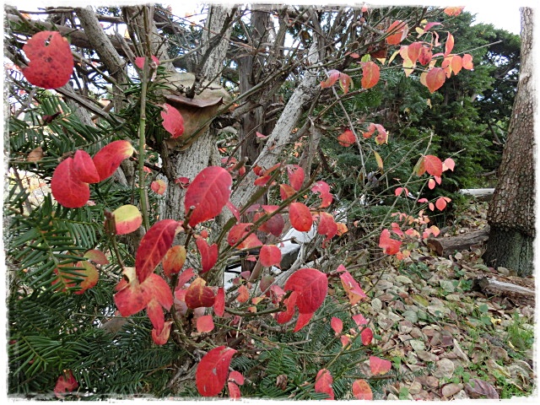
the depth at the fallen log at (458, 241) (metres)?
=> Measured from the camera, the fallen log at (458, 241) is 2.282 metres away.
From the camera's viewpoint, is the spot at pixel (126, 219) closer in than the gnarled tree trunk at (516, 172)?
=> Yes
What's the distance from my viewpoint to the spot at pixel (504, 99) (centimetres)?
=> The spot at pixel (504, 99) has a depth from the camera of 314.5 centimetres.
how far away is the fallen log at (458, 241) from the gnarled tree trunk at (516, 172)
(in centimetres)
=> The distance separating the gnarled tree trunk at (516, 172) and the fallen log at (458, 241) is roughly 47.2 centimetres.
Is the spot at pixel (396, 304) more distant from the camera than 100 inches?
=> No
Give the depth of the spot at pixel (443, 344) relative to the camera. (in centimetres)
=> The camera sees the spot at pixel (443, 344) at a depth of 151.6 centimetres.
